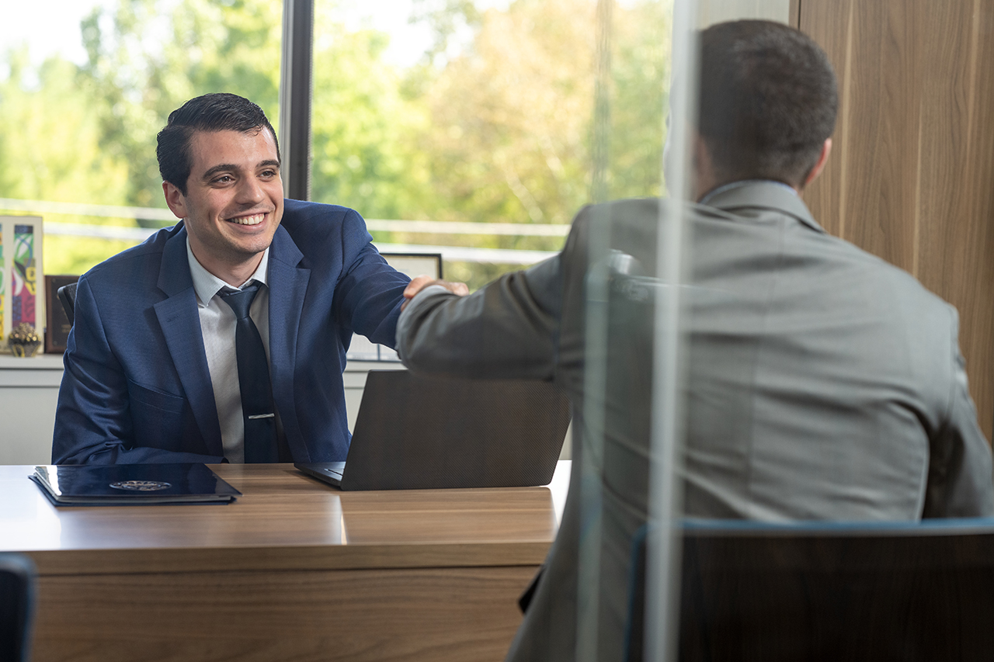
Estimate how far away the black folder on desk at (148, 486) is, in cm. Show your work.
Edges: (39, 485), (227, 483)
Physical span: about 25.5 cm
Apparent span = sqrt((227 - 39)^2 + (485 - 483)^2) = 188 px
Focal length: about 2290 px
Distance from the camera = focal length * physical span / apparent span = 2290 * 25.5 / 188 = 310.6 cm
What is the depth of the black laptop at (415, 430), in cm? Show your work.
Edges: (294, 464), (556, 464)
Physical span: about 35.9 cm
Apparent span = 556 - 294 = 262 px
Distance from the camera = focal length * physical span / apparent span = 2290 * 35.9 / 262 = 313.8 cm
